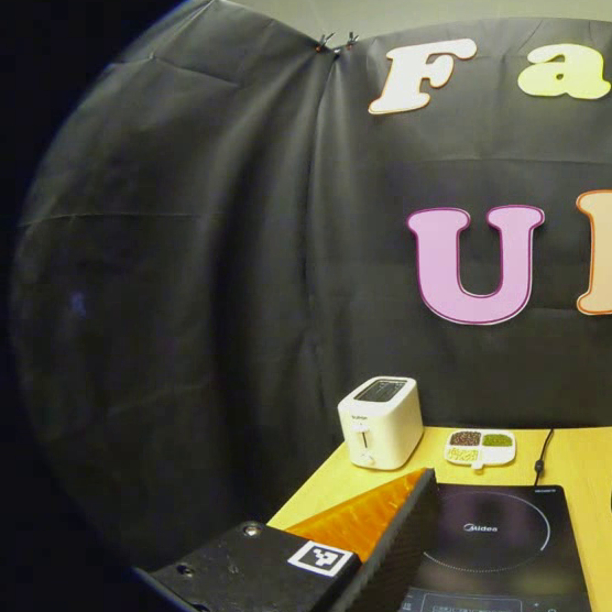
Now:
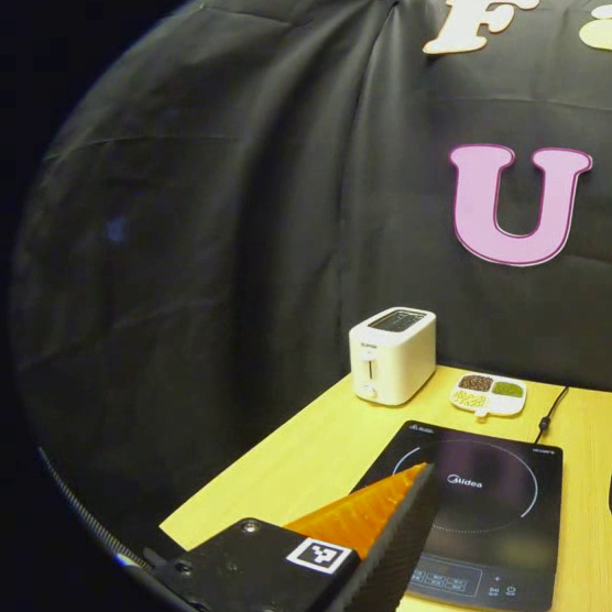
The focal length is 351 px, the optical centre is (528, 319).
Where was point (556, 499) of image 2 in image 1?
[567, 531]
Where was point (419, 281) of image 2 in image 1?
[394, 349]
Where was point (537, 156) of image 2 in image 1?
[492, 216]
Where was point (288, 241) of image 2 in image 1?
[262, 318]
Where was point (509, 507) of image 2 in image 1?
[524, 546]
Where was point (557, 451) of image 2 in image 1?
[557, 489]
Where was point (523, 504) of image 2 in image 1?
[538, 541]
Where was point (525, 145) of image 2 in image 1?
[478, 205]
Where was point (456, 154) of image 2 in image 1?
[413, 220]
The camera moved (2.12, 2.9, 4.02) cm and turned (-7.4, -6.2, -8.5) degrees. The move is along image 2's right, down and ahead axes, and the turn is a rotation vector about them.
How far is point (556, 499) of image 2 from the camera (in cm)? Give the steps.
Same point in image 1: (567, 531)
Lens distortion: too large to triangulate
Depth ≈ 40.6 cm
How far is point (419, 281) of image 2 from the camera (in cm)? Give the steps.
Same point in image 1: (394, 349)
Lens distortion: too large to triangulate
Depth ≈ 78.0 cm
